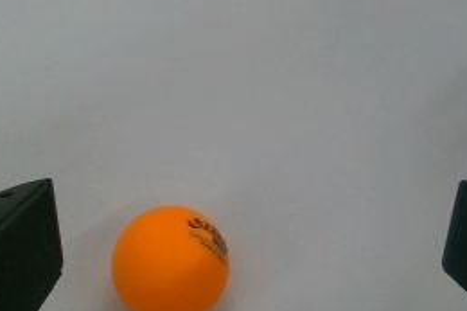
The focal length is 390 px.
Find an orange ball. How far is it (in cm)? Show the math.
Pixel: (171, 254)
Opposite edges: (112, 265), (227, 265)
Span in the image = 227 − 112 = 115 px
Physical span ≈ 3.7 cm
Depth = focal length × physical span ÷ span in the image = 390 × 3.7 ÷ 115 = 12.5 cm
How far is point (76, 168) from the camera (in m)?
0.17
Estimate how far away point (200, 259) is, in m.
0.12
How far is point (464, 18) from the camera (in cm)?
31.7
